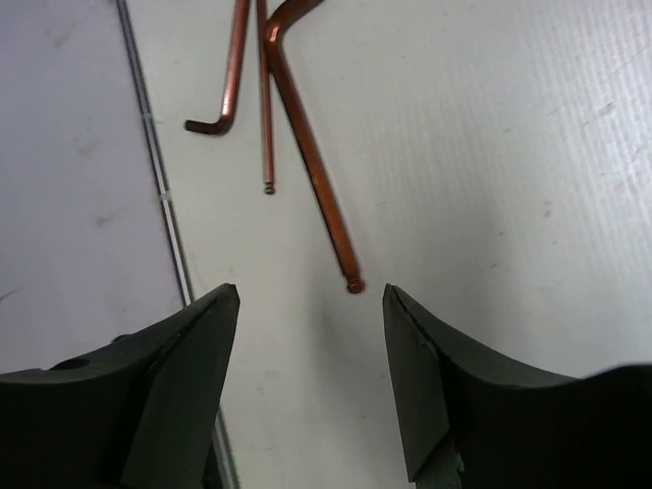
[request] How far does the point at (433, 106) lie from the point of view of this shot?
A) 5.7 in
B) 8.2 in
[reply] B
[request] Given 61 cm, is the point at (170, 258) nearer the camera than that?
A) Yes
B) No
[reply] A
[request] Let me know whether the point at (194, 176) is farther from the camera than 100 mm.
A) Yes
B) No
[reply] A
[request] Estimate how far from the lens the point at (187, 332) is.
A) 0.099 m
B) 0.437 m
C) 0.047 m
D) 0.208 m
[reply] A
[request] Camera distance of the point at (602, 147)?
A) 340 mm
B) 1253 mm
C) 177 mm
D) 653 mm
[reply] C
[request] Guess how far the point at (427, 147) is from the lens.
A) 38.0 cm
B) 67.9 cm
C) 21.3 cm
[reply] C
